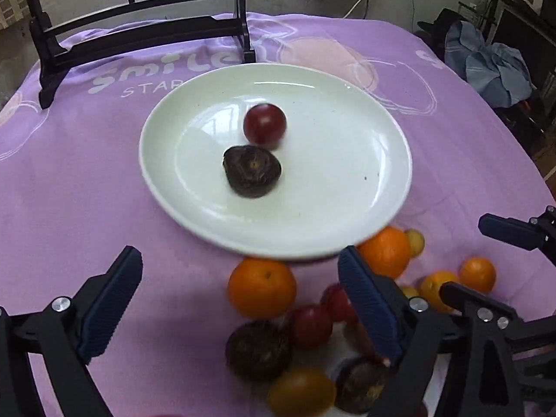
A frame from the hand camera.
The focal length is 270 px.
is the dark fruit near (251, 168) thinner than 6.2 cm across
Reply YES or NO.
YES

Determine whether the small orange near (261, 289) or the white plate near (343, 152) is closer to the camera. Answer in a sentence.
Of the white plate near (343, 152) and the small orange near (261, 289), the one nearer the lens is the small orange.

